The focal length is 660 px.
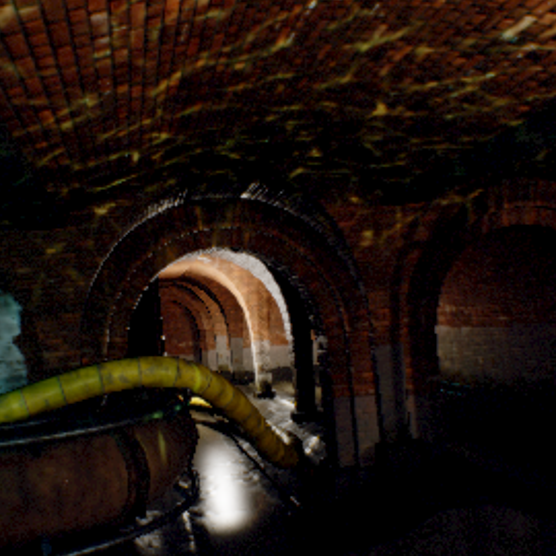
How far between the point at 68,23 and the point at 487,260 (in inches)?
542

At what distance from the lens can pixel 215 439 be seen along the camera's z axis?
16740 millimetres

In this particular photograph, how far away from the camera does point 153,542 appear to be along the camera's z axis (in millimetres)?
8531

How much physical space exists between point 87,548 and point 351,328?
5.80 meters

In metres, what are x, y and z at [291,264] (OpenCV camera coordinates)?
(0.17, -0.17, 10.48)

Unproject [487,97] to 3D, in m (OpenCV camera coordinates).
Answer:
(1.74, -1.50, 5.89)

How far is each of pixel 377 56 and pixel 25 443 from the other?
168 inches

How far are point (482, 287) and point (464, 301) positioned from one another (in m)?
1.14

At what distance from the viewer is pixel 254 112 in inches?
245

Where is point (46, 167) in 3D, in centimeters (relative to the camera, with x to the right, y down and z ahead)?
(-220, -102, 610)

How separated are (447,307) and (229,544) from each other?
37.8 feet

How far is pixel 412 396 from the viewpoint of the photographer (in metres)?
10.6

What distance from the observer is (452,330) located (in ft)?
61.3

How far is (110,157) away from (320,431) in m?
9.29

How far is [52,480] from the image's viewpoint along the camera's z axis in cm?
564

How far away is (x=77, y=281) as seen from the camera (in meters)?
9.21

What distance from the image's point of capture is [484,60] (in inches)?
205

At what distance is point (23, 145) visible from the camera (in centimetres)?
525
